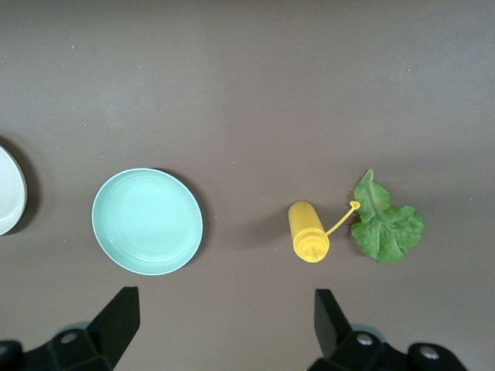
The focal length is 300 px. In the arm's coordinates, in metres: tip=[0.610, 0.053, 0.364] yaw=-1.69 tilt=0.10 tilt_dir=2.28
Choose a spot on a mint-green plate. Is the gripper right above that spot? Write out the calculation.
Mint-green plate: at (147, 214)
Going straight down, the gripper lands at: (254, 182)
Error right in the image ≈ -0.194 m
Error up in the image ≈ -0.057 m
Image right, in the arm's axes = (cos(yaw), sin(yaw)) = (cos(-1.69), sin(-1.69)) = (-0.119, -0.993)
Image up, in the arm's axes = (-sin(yaw), cos(yaw)) = (0.993, -0.119)
Move = error right * image right + error up * image up = -0.194 * (-0.119, -0.993) + (-0.057) * (0.993, -0.119) = (-0.034, 0.199) m
New position = tip + move = (0.610, 0.053) + (-0.034, 0.199) = (0.576, 0.252) m
Length of the move = sqrt((-0.034)^2 + 0.199^2) = 0.202 m
Lined up (within 0.02 m)? 0.202 >= 0.02, so no
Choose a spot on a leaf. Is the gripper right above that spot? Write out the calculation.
Leaf: at (387, 231)
Going straight down, the gripper lands at: (254, 182)
Error right in the image ≈ 0.231 m
Error up in the image ≈ -0.087 m
Image right, in the arm's axes = (cos(yaw), sin(yaw)) = (cos(-1.69), sin(-1.69)) = (-0.119, -0.993)
Image up, in the arm's axes = (-sin(yaw), cos(yaw)) = (0.993, -0.119)
Move = error right * image right + error up * image up = 0.231 * (-0.119, -0.993) + (-0.087) * (0.993, -0.119) = (-0.114, -0.219) m
New position = tip + move = (0.610, 0.053) + (-0.114, -0.219) = (0.496, -0.166) m
Length of the move = sqrt((-0.114)^2 + (-0.219)^2) = 0.247 m
Lined up (within 0.02 m)? 0.247 >= 0.02, so no
